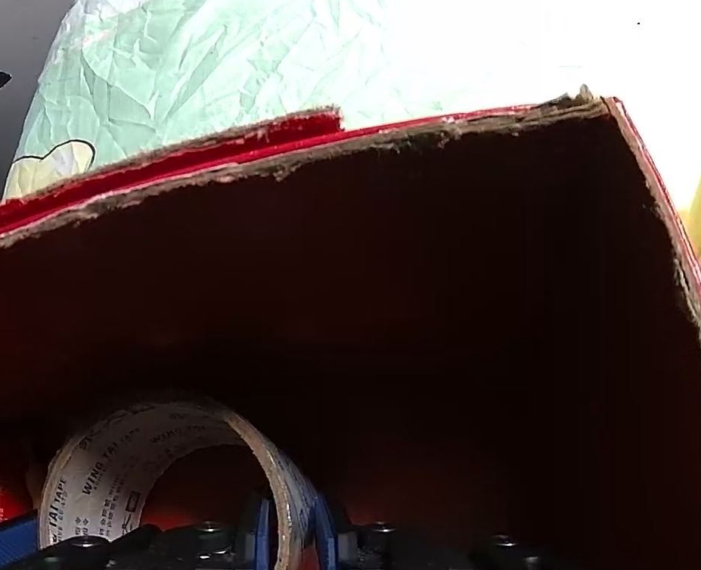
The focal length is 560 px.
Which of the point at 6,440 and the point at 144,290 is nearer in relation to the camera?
the point at 144,290

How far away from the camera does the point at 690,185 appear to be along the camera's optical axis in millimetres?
229

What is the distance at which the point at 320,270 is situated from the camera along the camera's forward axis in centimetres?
12.9

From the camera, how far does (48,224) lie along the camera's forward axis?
0.10m

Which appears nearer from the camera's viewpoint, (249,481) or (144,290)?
(144,290)

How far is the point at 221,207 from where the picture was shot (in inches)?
4.13

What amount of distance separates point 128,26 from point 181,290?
313 mm

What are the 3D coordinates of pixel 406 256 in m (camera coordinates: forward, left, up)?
(0.128, -0.013, 0.006)

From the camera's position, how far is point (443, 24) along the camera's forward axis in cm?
29.7

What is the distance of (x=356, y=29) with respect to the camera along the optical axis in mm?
304

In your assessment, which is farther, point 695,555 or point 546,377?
point 546,377

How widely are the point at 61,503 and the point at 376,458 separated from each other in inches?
4.22

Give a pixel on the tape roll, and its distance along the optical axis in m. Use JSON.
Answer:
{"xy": [137, 448], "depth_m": 0.165}

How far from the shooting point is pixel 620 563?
0.349 ft

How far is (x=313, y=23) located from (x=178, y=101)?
92 millimetres

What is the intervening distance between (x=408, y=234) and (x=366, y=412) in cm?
9.8

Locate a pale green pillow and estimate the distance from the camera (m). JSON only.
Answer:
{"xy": [288, 24], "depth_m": 0.317}

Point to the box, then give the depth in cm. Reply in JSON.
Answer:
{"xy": [364, 266], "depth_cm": 13.0}

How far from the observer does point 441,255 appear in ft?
0.42

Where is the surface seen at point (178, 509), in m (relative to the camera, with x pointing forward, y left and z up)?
(0.190, 0.063, -0.082)
